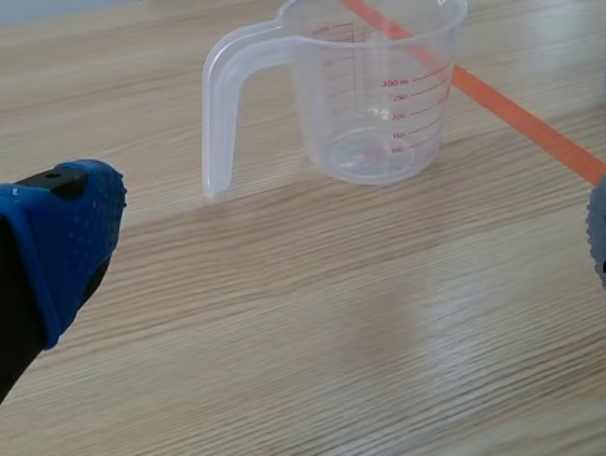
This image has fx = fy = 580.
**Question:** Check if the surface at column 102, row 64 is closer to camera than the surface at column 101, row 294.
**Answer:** No

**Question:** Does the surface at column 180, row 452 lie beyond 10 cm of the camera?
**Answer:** Yes

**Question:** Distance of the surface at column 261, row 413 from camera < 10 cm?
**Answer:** No

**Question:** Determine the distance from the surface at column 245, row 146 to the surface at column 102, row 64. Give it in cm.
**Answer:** About 20.3 cm

